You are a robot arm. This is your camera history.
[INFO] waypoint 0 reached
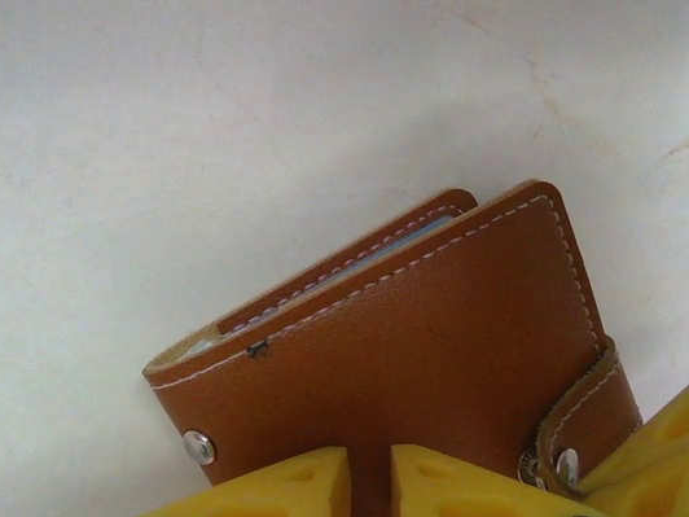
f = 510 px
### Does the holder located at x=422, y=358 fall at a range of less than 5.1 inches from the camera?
yes

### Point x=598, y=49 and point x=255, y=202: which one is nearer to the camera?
point x=255, y=202

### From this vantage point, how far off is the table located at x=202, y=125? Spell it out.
four inches

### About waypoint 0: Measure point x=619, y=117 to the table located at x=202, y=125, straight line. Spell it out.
four inches

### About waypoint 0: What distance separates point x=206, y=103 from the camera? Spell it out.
four inches

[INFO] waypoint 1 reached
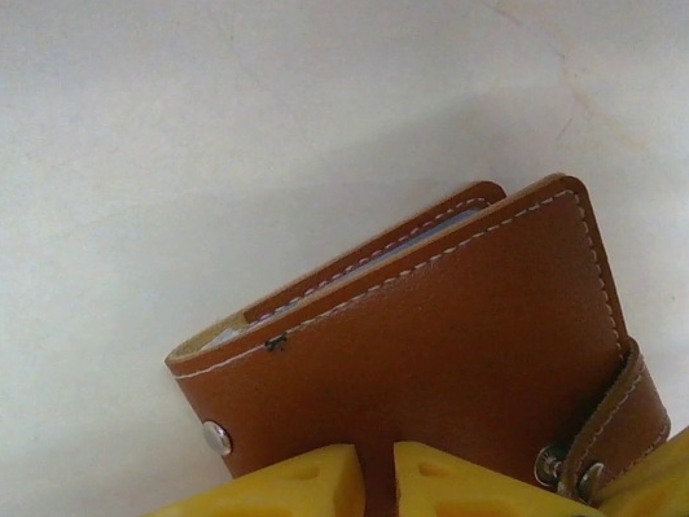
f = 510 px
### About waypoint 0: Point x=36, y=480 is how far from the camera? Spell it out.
three inches

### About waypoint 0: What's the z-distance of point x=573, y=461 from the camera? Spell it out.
four inches

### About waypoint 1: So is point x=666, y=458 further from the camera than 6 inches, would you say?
no

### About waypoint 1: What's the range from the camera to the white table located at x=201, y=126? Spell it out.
four inches

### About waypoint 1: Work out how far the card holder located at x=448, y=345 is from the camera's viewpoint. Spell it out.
four inches

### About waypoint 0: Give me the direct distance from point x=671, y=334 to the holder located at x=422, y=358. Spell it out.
three inches

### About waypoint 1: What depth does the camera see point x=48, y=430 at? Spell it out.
three inches

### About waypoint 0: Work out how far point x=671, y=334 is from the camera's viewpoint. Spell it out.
five inches

